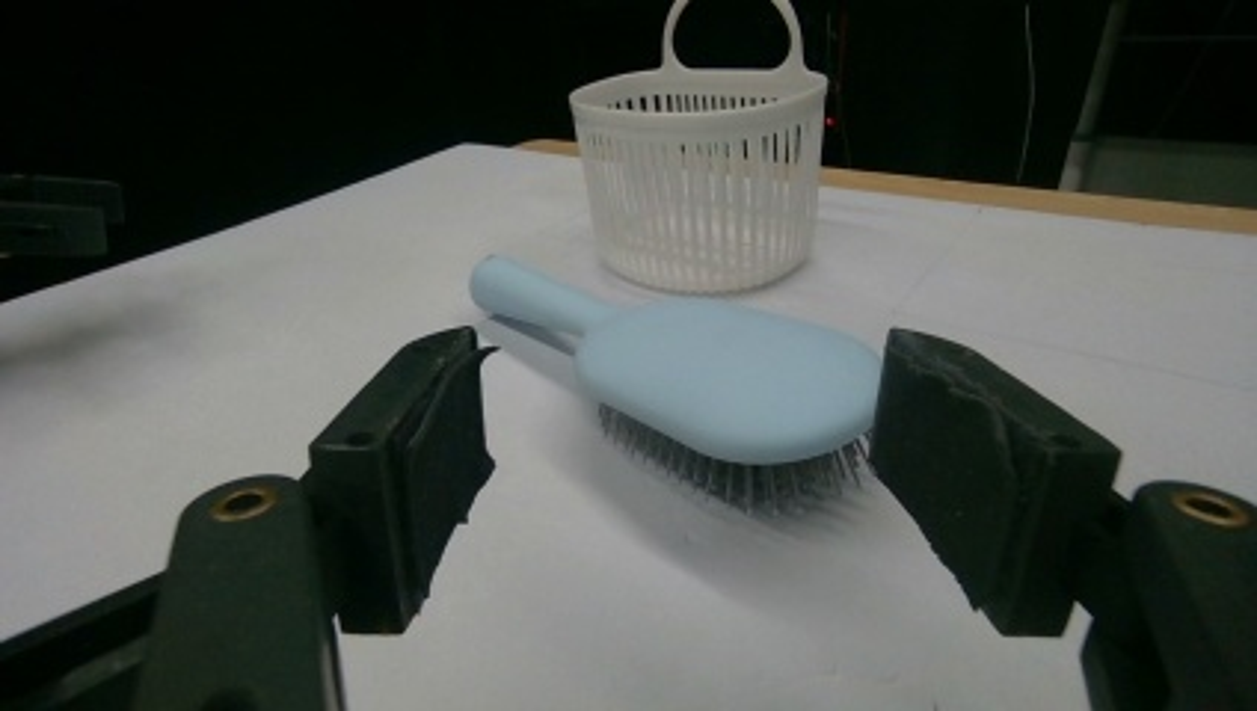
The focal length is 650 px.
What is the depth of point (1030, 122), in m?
1.384
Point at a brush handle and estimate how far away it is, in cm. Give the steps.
Pixel: (517, 291)
Endpoints: (532, 322), (549, 278)
Size in pixels = sqrt((549 - 532)**2 + (322 - 278)**2) = 47 px
Actual size ~ 2.2 cm
Distance from the camera = focal length * actual size / size in pixels = 650 * 2.2 / 47 = 30.4 cm
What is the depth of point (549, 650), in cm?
17.4
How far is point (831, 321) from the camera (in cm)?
29.8
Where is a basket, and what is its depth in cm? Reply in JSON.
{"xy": [695, 137], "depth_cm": 28.1}
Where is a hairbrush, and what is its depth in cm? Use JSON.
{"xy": [730, 386], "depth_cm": 19.7}
